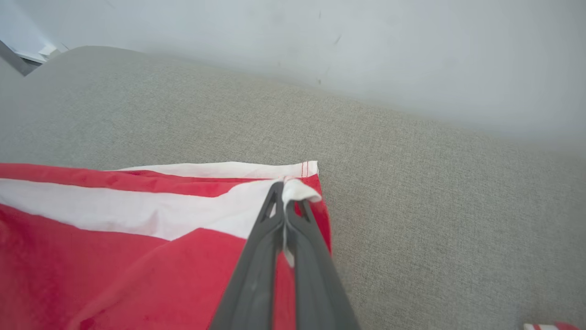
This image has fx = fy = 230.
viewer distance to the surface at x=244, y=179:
22.7 centimeters
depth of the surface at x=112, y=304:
17.4 centimeters
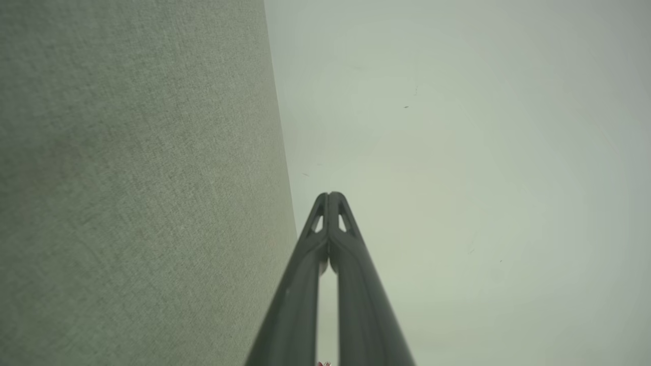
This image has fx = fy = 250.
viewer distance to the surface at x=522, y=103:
39.1 centimeters
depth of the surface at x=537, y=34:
35.8 centimeters
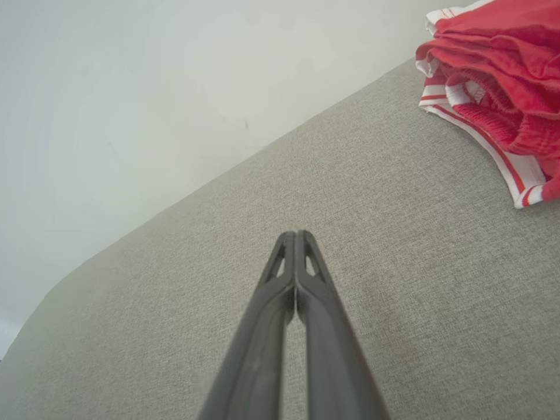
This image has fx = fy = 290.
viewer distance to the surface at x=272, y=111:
60.4 centimeters
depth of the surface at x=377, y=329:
15.9 centimeters
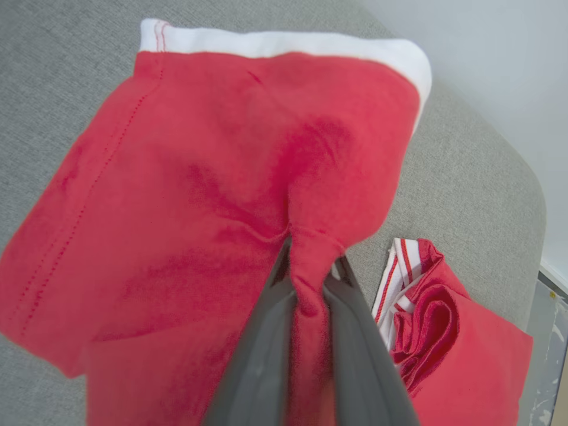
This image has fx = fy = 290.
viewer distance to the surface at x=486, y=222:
28.7 centimeters
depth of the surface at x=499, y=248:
28.9 centimeters
